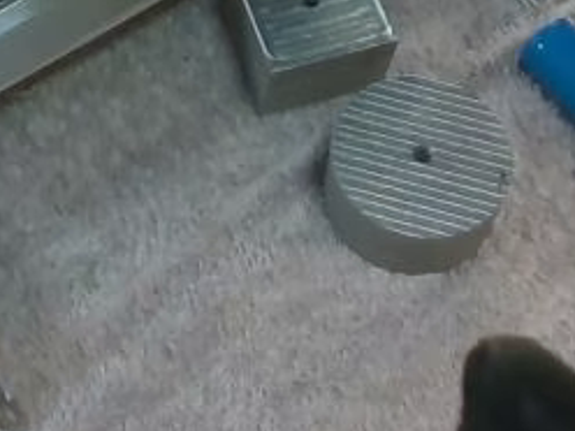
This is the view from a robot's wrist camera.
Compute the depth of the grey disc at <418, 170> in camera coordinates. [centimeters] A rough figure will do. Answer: 39
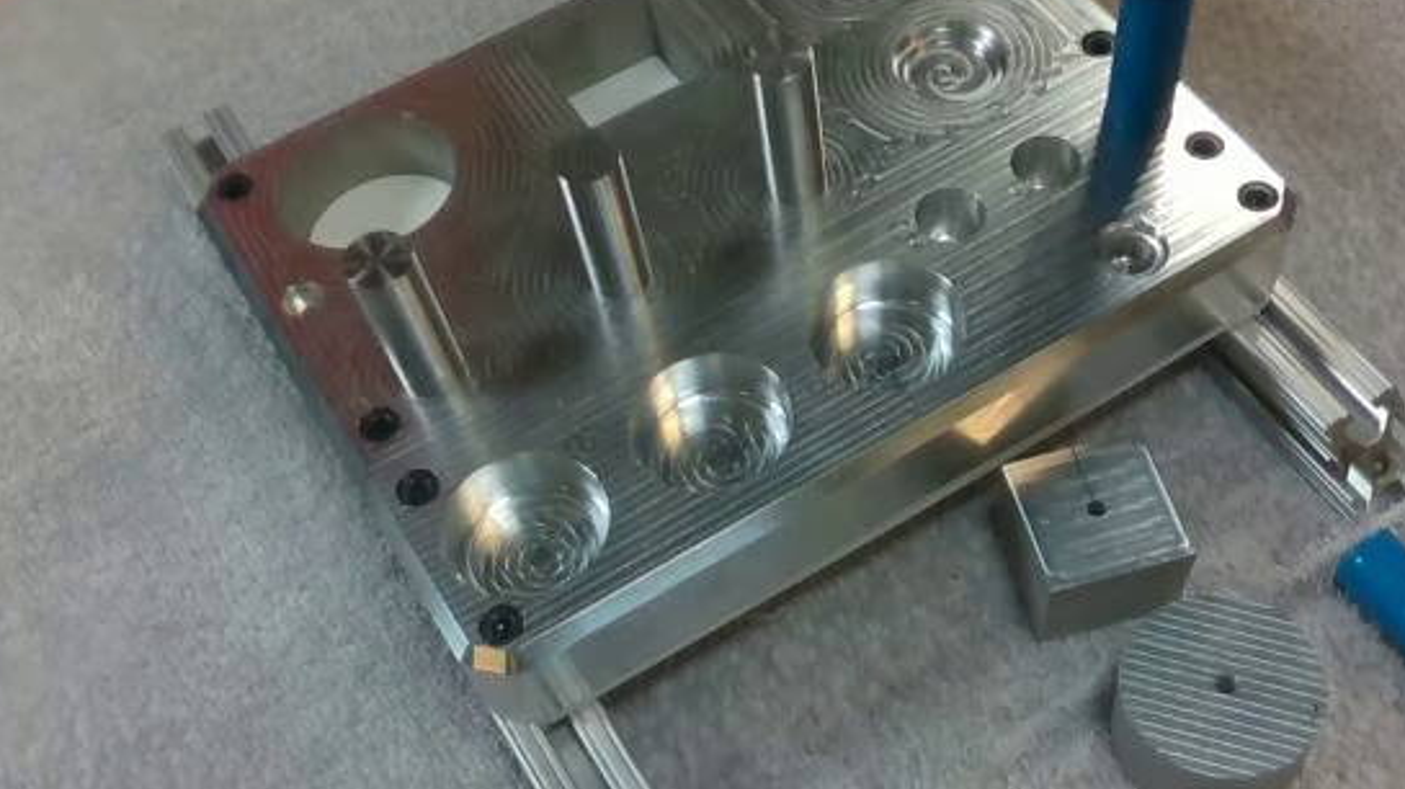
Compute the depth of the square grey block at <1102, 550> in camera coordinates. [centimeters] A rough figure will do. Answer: 40
